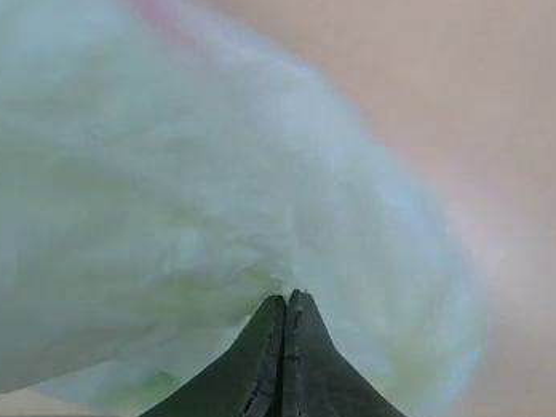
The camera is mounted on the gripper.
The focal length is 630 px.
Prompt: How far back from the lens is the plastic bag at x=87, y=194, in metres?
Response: Around 0.270 m.

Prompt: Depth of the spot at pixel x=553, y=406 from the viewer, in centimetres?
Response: It's 27.9 cm away.

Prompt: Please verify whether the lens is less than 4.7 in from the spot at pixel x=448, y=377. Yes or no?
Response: No.

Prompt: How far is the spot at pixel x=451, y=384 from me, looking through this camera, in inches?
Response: I'd estimate 10.9 in.

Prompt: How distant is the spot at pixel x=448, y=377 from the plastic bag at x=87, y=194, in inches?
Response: The distance is about 6.9 in.

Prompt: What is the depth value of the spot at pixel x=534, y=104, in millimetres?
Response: That's 282 mm.

